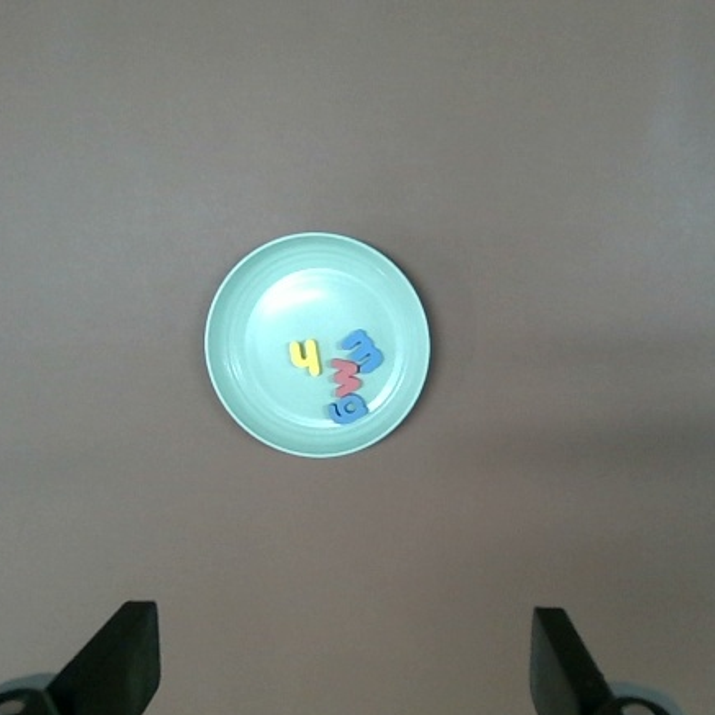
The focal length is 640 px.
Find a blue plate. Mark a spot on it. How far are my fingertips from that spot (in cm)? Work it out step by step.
Where the fingertips would meet: at (346, 639), depth ≈ 16.4 cm
Blue plate: at (318, 328), depth ≈ 57.8 cm
Ahead = object depth − fingertip depth = 57.8 − 16.4 = 41.4 cm
Right of the fingertips ≈ -5.2 cm
Down from the fingertips ≈ -12.7 cm
Straight-line distance = √(ahead² + right² + down²) = √(41.4² + (-5.2)² + (-12.7)²) = 43.6 cm
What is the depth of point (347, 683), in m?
0.647
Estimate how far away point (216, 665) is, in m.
0.648
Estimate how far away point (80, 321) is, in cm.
58.7
